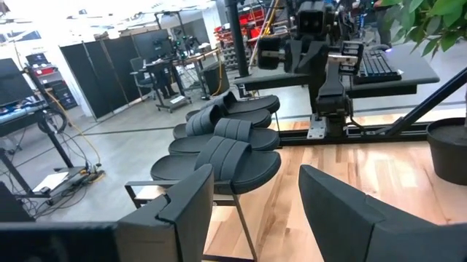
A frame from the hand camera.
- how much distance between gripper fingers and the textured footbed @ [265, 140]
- 34.1 cm
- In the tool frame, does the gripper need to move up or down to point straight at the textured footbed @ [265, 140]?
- down
